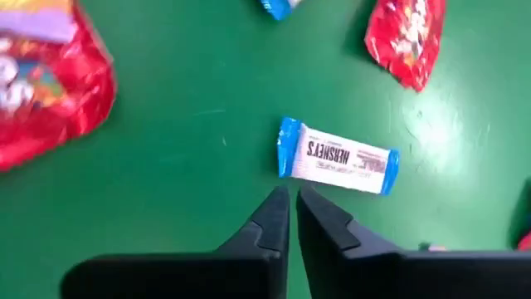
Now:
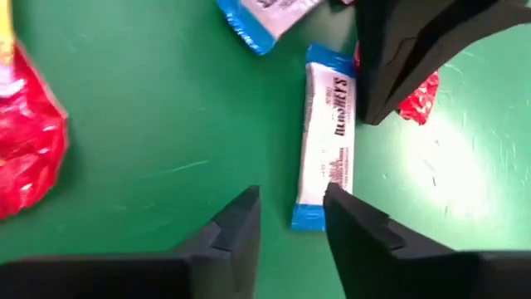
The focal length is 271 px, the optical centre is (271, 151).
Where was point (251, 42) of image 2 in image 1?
[269, 7]
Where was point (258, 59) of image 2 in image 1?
[274, 25]
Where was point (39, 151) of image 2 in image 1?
[92, 90]
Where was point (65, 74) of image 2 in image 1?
[109, 23]
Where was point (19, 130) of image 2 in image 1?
[76, 71]
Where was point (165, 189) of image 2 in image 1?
[188, 130]
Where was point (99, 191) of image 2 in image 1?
[137, 126]
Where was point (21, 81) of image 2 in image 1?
[76, 28]
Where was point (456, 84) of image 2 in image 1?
[450, 62]
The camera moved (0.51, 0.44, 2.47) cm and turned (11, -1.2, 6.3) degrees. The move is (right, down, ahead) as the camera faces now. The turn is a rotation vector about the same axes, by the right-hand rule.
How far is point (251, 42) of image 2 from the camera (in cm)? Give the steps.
Same point in image 1: (269, 7)
Lens distortion: small
Corrected for the turn = (269, 7) rotated by (-11, 1.2, -6.3) degrees = (263, 69)
Parallax in y = 69 - 42 = 27 px
Pixels from centre = 69 - 151 = -82 px
Depth = (focal length * move down - pixels from centre * move ahead) / parallax = (271 * 0.44 - (-82) * 2.47) / 27 = (119.24 - (-202.54)) / 27 = 321.78 / 27 = 11.9 cm
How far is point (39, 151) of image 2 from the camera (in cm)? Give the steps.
Same point in image 1: (92, 90)
Lens distortion: small
Corrected for the turn = (92, 90) rotated by (-11, 1.2, -6.3) degrees = (100, 162)
Parallax in x = 100 - 39 = 61 px
Pixels from centre = 100 - 271 = -171 px
Depth = (focal length * move right - pixels from centre * move ahead) / parallax = (271 * 0.51 - (-171) * 2.47) / 61 = (138.21 - (-422.37)) / 61 = 560.58 / 61 = 9.2 cm
